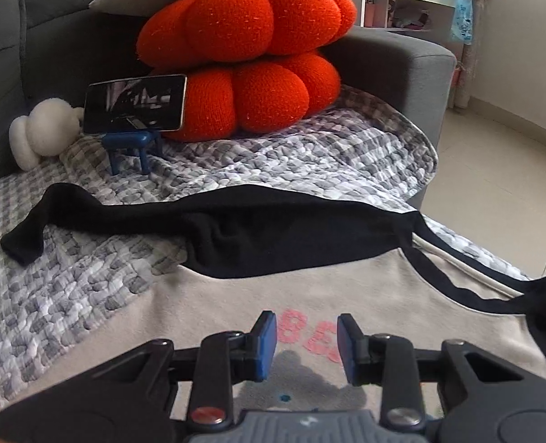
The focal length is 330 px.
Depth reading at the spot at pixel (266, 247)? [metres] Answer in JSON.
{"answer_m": 0.275}

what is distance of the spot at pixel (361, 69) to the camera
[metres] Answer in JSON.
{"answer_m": 0.544}

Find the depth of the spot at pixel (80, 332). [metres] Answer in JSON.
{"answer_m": 0.224}

